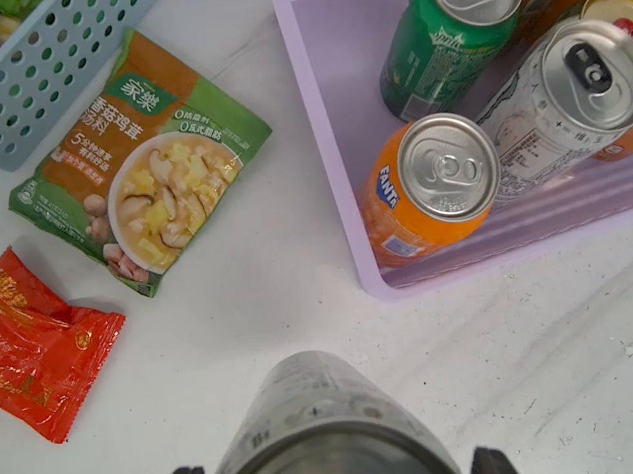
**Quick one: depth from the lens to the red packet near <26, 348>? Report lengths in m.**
About 0.277 meters.

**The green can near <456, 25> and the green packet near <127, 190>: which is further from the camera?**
The green packet.

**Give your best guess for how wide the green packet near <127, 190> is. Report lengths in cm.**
About 11.5 centimeters.

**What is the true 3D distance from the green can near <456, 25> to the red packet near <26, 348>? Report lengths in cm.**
About 31.7 centimeters.

